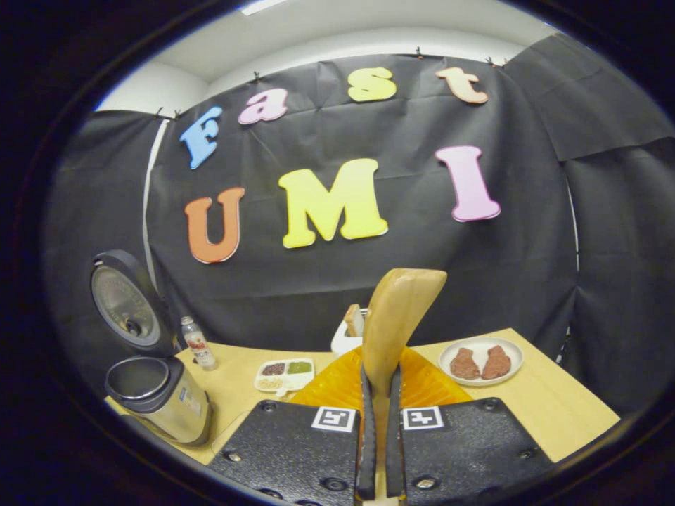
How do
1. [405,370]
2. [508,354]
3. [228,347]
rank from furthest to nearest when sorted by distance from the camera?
[228,347] > [508,354] > [405,370]

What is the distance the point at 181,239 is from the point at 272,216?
466 millimetres

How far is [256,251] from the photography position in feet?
2.535

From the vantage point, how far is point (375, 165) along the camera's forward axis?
71.2 cm

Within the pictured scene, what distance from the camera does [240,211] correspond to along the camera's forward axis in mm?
781

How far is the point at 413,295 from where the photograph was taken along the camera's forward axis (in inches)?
3.69

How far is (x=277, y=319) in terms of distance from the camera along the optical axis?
0.758m

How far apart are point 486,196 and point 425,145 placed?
0.292m

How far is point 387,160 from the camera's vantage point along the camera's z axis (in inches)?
27.59

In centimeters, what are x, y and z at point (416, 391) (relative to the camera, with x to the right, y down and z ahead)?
(3.3, 7.2, 8.0)

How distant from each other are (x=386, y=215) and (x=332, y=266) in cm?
25.4

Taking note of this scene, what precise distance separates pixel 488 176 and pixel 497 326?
1.990 feet

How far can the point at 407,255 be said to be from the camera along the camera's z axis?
0.676 meters

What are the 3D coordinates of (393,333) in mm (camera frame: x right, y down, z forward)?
(25, 43, 96)

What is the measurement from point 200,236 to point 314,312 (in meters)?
0.574

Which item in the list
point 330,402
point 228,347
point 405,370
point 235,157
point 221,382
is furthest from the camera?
point 235,157

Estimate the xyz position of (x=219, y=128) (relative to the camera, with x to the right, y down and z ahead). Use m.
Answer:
(-0.588, -0.656, 0.799)

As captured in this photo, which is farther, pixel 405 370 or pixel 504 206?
pixel 504 206

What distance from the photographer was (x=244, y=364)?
0.572 m

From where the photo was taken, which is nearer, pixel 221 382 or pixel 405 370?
pixel 405 370

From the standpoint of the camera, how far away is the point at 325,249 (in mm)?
737

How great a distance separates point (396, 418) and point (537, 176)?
0.940 meters

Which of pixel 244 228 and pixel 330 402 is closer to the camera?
pixel 330 402
